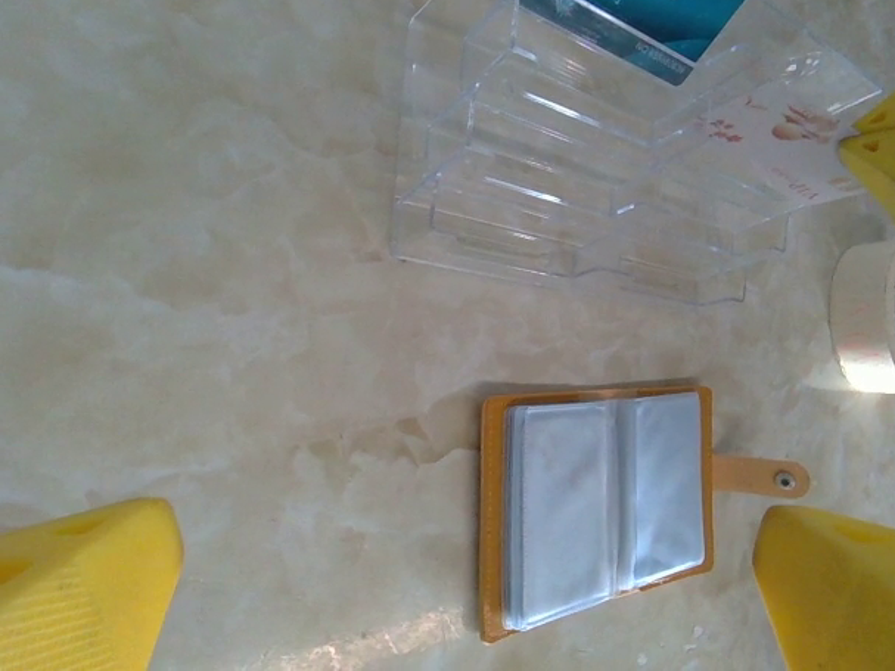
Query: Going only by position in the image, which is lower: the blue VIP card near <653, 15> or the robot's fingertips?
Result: the robot's fingertips
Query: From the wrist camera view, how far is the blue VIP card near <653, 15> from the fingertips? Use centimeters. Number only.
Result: 19.0
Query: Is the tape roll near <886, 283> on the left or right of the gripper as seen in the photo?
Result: right
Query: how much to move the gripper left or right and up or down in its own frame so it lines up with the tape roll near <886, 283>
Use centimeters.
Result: 29.6 right and 8.1 down
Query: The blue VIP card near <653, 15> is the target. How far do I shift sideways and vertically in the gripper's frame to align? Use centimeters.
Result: 6.5 right and 8.0 up
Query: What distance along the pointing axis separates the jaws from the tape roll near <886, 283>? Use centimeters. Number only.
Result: 30.8
